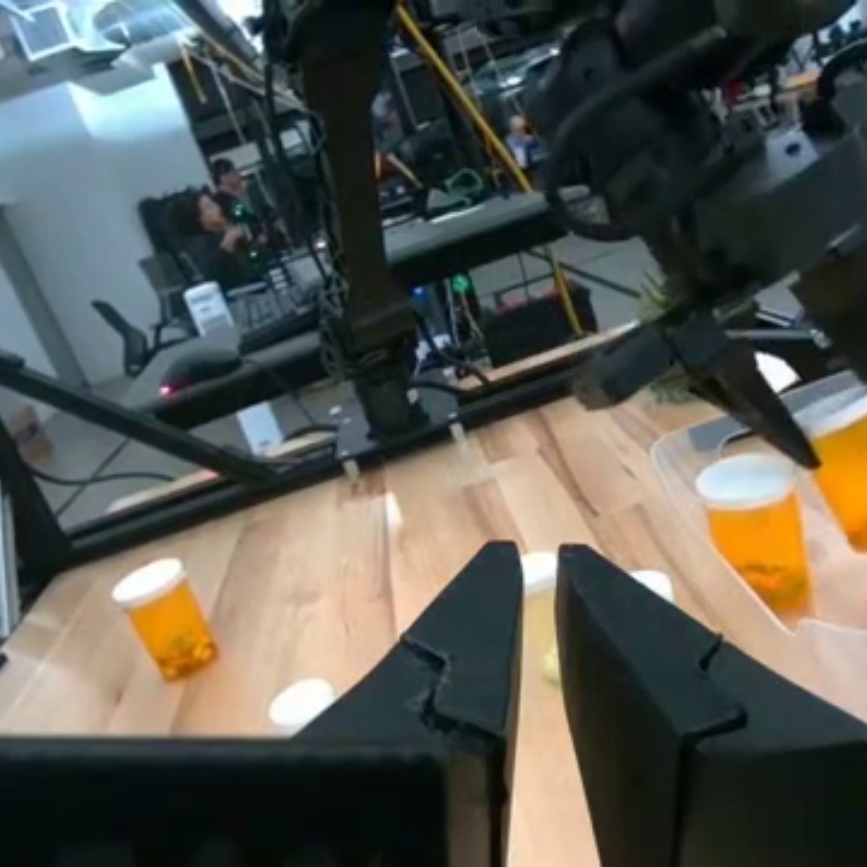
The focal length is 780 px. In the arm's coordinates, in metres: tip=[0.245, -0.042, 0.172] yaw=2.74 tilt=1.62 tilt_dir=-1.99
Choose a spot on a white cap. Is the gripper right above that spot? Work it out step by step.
White cap: at (747, 482)
Going straight down, the gripper lands: below the image
Gap right in the image ≈ 0.088 m
Gap up in the image ≈ 0.238 m
Image right, in the arm's axes = (cos(yaw), sin(yaw)) = (cos(2.74), sin(2.74)) = (-0.920, 0.391)
Image up, in the arm's axes = (-sin(yaw), cos(yaw)) = (-0.391, -0.920)
Move = gap right × image right + gap up × image up = 0.088 × (-0.920, 0.391) + 0.238 × (-0.391, -0.920) = (-0.174, -0.185) m
New position = tip + move = (0.245, -0.042) + (-0.174, -0.185) = (0.071, -0.227) m
Distance to move = √((-0.174)² + (-0.185)²) = 0.254 m
Lined up (within 0.02 m)? 0.254 ≥ 0.02, so no
